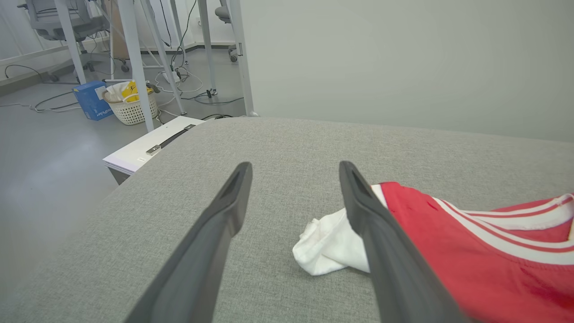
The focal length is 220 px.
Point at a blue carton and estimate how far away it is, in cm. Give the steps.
Position in the image: (88, 91)
Opposite edges: (87, 82), (99, 119)
Size in the image = sqrt((99 - 87)**2 + (119 - 82)**2) = 39 px
Real size ~ 22.1 cm
Depth = focal length * real size / size in the image = 220 * 22.1 / 39 = 124.7 cm
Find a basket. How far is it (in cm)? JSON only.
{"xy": [128, 112], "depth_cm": 120.4}
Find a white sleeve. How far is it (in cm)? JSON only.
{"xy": [329, 248], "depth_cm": 18.3}
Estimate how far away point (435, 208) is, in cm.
19.2
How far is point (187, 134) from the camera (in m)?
0.428
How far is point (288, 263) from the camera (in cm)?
19.4
